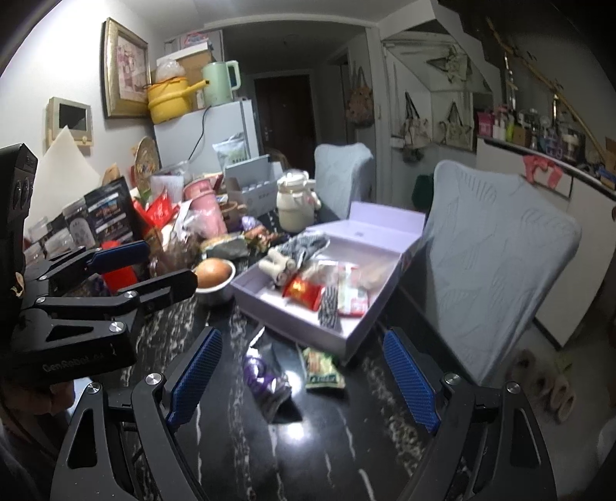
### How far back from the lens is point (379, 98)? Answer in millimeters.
1576 millimeters

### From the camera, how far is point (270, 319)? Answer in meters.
0.356 meters

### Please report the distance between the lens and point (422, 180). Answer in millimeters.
1825 millimeters

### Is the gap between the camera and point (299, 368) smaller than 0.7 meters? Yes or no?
yes

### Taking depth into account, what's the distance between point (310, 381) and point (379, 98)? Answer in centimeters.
211.1 centimeters

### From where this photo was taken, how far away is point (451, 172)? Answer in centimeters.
50.7 centimeters

